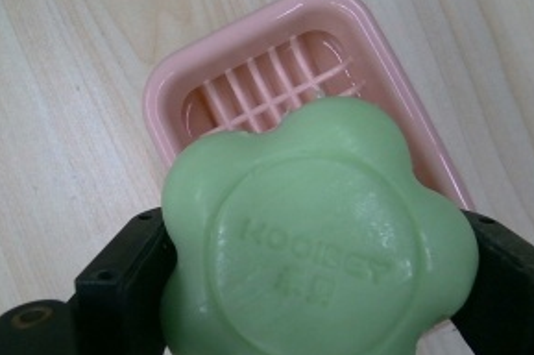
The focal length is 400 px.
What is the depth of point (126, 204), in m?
0.166
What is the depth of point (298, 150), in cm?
7.3
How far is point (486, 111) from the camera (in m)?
0.161
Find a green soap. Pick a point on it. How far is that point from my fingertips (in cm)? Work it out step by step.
Where the fingertips would meet: pixel (300, 224), depth ≈ 11.2 cm
Green soap: pixel (326, 270), depth ≈ 7.0 cm
Forward = object depth − fingertip depth = 7.0 − 11.2 = -4.2 cm
Right of the fingertips ≈ 0.1 cm
Down from the fingertips ≈ 0.6 cm
Distance = √(forward² + right² + down²) = √((-4.2)² + 0.1² + 0.6²) = 4.2 cm
